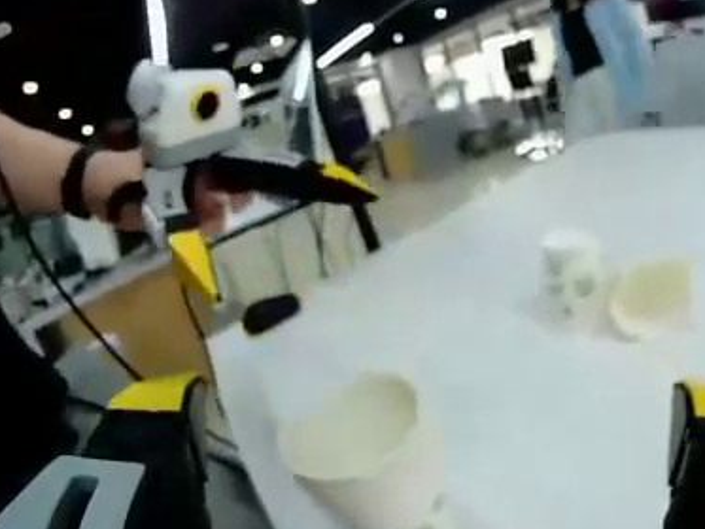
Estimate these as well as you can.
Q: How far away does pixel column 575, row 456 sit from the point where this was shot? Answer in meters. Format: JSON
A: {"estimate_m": 0.20}
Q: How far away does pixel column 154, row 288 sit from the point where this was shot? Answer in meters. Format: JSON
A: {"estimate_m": 1.77}
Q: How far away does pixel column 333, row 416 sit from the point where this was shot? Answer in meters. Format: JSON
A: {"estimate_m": 0.19}
